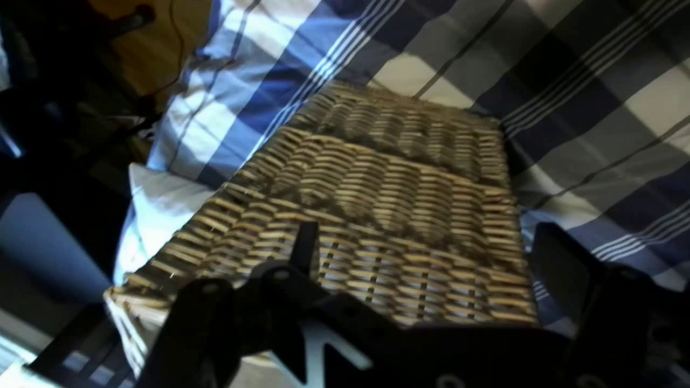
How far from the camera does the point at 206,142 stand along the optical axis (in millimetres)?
823

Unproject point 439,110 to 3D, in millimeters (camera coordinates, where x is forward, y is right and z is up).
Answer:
(660, 154, 143)

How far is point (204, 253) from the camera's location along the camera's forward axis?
0.353 metres

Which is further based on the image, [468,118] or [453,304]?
[468,118]

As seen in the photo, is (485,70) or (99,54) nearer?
(485,70)

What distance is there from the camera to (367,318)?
0.089 m

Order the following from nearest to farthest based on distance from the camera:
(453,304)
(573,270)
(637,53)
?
1. (573,270)
2. (453,304)
3. (637,53)

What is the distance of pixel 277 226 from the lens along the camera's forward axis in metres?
0.393

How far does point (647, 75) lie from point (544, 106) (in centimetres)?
13.3

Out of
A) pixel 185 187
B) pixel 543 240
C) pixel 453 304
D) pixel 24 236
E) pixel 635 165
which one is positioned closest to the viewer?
pixel 543 240

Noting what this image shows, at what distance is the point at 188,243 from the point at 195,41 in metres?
1.287

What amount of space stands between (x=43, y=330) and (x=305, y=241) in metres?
1.983

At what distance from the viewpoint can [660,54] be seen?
1.767 ft

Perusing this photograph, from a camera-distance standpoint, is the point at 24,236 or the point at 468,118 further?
the point at 24,236

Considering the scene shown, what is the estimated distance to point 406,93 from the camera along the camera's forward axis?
2.195ft

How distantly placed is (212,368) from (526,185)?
2.359 feet

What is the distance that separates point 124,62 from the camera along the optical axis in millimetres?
1543

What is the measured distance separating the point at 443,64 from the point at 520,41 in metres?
0.112

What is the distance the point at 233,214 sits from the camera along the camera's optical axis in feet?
1.295

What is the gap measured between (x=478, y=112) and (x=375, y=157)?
0.247m

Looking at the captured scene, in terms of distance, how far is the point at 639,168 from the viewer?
24.98 inches

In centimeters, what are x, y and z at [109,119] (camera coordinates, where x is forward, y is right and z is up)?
(166.8, -100.2, 32.2)

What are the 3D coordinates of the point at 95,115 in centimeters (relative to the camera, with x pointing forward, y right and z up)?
(167.4, -106.3, 33.9)
